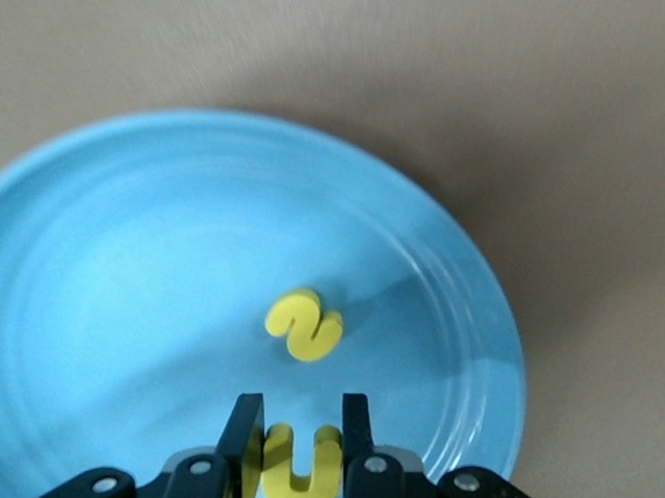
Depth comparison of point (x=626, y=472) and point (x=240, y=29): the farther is point (x=626, y=472).
